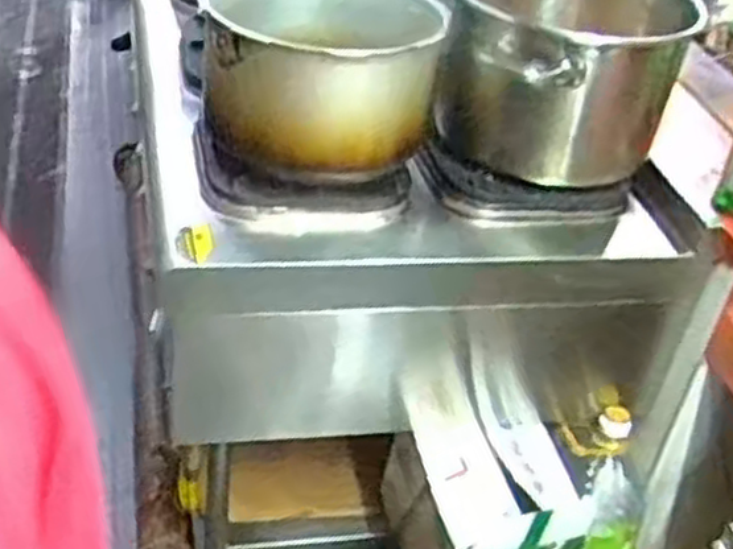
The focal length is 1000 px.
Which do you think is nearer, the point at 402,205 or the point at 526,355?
the point at 402,205

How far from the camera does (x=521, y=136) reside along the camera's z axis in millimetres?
1490

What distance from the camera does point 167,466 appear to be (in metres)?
1.708

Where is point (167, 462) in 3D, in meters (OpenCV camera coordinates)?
(-0.343, 0.324, 1.708)

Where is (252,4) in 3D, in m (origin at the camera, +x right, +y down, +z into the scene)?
(-0.172, -0.408, 1.503)

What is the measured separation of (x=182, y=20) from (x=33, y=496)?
64.04 inches

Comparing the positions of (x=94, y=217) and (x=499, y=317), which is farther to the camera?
(x=94, y=217)

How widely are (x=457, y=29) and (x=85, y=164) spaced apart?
166.4 centimetres

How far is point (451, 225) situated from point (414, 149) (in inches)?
4.97

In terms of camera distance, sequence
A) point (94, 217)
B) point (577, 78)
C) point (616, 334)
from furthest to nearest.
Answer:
point (94, 217)
point (616, 334)
point (577, 78)

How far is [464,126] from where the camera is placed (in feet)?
5.027

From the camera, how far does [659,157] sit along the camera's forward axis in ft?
5.252

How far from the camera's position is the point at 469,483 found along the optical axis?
4.895 feet

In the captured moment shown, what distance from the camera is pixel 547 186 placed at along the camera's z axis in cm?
149.5

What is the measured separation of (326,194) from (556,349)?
0.494 m

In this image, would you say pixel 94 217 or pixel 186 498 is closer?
pixel 186 498

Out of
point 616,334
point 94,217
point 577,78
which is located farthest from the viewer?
point 94,217

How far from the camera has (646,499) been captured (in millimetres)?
1738

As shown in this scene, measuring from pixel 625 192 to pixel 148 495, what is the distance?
0.958 metres

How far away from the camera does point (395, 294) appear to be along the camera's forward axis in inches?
66.86

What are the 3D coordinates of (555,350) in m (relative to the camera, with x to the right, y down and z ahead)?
(0.306, 0.123, 1.638)

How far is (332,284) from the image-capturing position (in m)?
1.791

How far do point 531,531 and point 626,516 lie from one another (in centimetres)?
28.4
